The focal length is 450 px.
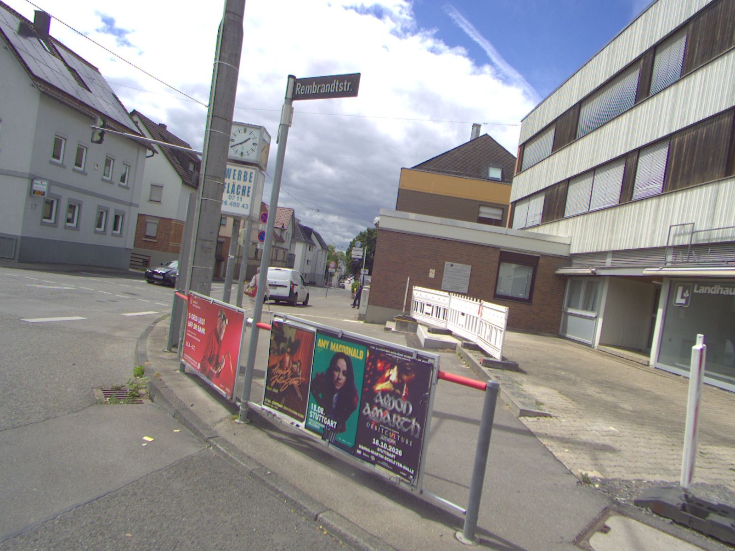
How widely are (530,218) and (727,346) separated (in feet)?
37.0

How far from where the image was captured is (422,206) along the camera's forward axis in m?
36.4

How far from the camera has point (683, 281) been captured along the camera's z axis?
10.9 m

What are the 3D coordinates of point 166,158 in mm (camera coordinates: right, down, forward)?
(-16328, -9174, 37798)

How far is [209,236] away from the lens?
23.0ft

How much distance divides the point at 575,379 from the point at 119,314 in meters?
10.8

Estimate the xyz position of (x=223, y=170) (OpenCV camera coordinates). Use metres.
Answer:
(-2.18, -1.55, 7.07)

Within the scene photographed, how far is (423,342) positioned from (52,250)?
2279 centimetres

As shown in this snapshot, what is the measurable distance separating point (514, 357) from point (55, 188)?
25.4 m

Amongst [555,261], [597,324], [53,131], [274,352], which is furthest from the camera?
[53,131]

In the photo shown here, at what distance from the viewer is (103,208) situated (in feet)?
93.9

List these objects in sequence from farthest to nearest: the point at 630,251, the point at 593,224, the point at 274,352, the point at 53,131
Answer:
the point at 53,131 → the point at 593,224 → the point at 630,251 → the point at 274,352

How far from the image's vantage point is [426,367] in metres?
8.74

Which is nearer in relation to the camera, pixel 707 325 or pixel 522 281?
pixel 707 325

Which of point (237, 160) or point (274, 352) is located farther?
point (237, 160)

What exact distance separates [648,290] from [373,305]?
9320 mm

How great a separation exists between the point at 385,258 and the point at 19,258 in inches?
734

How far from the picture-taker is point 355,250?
4823 cm

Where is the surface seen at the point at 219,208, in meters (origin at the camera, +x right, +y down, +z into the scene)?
(-2.27, -0.99, 7.10)

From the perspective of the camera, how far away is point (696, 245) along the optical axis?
10.6m

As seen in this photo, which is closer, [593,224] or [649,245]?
[649,245]

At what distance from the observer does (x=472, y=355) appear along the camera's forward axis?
954 cm

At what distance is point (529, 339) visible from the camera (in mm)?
14777
